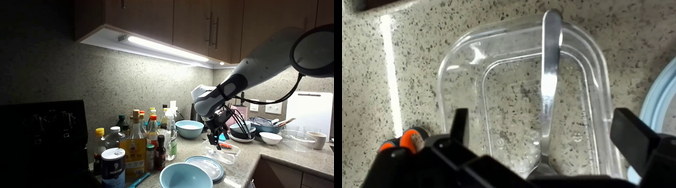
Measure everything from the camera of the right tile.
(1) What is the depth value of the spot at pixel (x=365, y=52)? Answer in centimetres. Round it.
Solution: It's 31 centimetres away.
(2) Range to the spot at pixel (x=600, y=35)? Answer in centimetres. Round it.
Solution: It's roughly 23 centimetres from the lens.
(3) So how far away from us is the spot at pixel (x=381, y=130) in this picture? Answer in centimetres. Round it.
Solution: Estimated at 31 centimetres.
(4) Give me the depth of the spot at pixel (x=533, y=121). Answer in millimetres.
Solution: Around 250 millimetres.
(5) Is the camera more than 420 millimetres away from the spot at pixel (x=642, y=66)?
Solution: No.
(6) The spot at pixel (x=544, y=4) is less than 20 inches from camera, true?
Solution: Yes.
